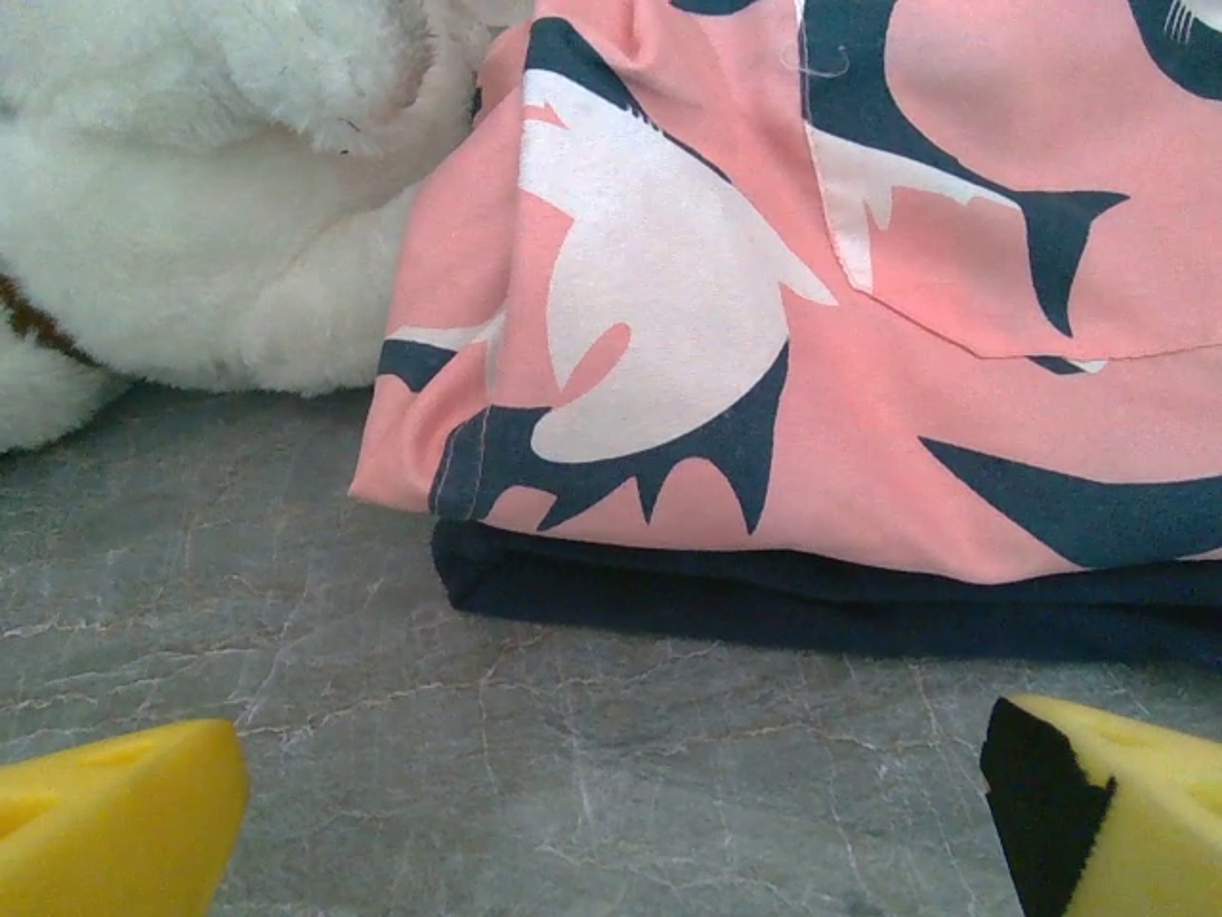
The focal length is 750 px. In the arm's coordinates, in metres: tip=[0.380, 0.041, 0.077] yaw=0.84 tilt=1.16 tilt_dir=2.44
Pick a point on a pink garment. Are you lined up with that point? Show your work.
Pink garment: at (764, 287)
Spot straight below the gripper: (641, 863)
Error right in the image ≈ 0.031 m
Error up in the image ≈ 0.088 m
Image right, in the arm's axes = (cos(yaw), sin(yaw)) = (cos(0.84), sin(0.84)) = (0.667, 0.745)
Image up, in the arm's axes = (-sin(yaw), cos(yaw)) = (-0.745, 0.667)
Move = error right × image right + error up × image up = 0.031 × (0.667, 0.745) + 0.088 × (-0.745, 0.667) = (-0.045, 0.082) m
New position = tip + move = (0.380, 0.041) + (-0.045, 0.082) = (0.335, 0.123) m
Length of the move = √((-0.045)² + 0.082²) = 0.094 m
Lined up (within 0.02 m)? 0.094 ≥ 0.02, so no
